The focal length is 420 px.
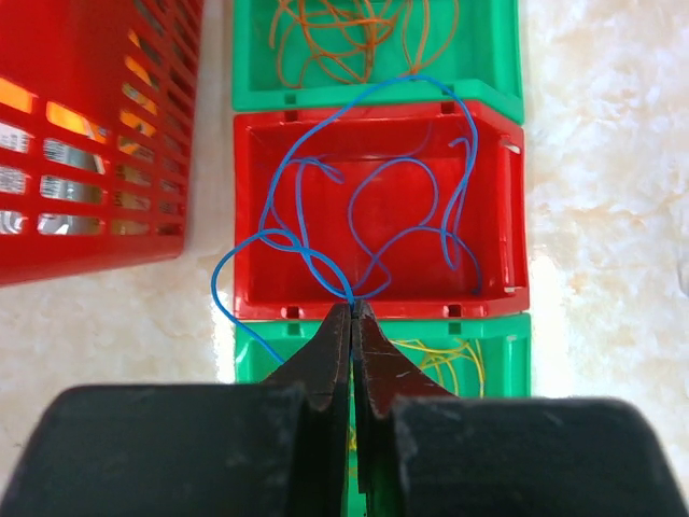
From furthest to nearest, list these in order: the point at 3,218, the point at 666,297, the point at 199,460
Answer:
the point at 666,297 > the point at 3,218 > the point at 199,460

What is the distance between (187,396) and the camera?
0.034 metres

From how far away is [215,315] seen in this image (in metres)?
0.320

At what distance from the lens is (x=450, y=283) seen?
30.1 cm

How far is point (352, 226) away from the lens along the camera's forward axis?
30.9cm

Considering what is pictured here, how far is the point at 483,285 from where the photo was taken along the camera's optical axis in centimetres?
28.7

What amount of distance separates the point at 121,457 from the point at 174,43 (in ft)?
0.991

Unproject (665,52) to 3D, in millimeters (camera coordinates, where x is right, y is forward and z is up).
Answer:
(226, 298, 148)

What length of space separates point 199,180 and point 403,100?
0.174 m

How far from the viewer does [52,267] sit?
0.173 metres

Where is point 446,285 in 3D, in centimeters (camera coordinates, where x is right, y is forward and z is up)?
(6.9, 30.1, -1.9)

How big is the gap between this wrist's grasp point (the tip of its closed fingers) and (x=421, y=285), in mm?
161

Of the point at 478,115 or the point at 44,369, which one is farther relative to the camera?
the point at 44,369

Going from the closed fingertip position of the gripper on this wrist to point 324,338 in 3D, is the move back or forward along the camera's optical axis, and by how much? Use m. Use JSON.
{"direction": "back", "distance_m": 0.042}

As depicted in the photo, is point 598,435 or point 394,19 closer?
point 598,435

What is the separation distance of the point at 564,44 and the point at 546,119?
5.7 cm

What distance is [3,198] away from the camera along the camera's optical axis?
0.148 metres

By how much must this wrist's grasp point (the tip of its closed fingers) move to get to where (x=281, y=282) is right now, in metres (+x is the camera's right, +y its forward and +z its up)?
(-0.046, 0.127, 0.004)

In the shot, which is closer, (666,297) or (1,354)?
(666,297)

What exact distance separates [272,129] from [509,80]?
0.502ft

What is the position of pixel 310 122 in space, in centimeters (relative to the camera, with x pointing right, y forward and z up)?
(-2.2, 23.8, 7.8)

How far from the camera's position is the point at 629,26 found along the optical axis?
301 millimetres

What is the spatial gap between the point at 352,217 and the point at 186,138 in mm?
133

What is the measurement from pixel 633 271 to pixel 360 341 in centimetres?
27.6

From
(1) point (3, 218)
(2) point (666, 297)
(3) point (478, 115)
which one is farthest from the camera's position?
(2) point (666, 297)

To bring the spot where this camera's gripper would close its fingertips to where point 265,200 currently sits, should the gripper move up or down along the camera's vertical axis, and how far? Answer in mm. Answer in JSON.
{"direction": "up", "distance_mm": 55}

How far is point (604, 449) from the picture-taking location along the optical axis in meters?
0.031
